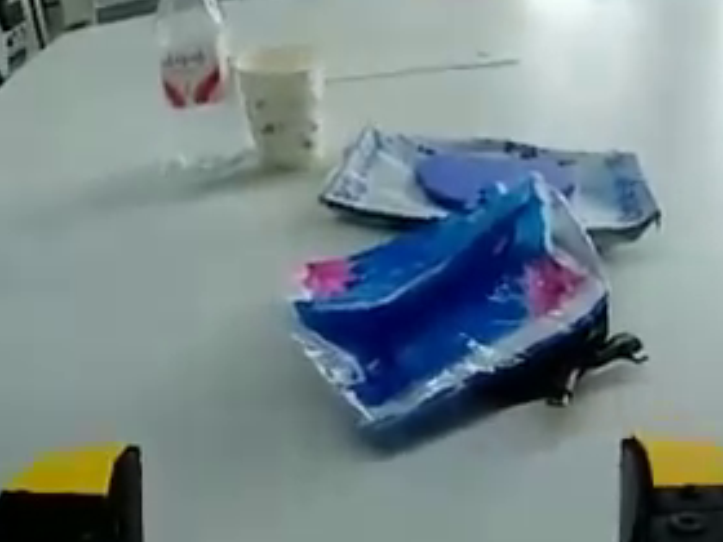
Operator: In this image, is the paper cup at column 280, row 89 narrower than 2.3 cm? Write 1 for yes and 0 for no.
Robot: 0
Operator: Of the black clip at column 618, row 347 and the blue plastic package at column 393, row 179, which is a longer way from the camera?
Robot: the blue plastic package
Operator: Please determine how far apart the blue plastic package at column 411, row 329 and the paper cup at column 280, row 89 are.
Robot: around 21.4 cm
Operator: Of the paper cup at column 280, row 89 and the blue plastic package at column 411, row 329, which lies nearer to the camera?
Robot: the blue plastic package
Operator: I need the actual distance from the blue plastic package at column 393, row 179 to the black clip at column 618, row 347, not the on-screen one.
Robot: around 19.7 cm
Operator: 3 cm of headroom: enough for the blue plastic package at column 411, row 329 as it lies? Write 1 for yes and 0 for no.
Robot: 0
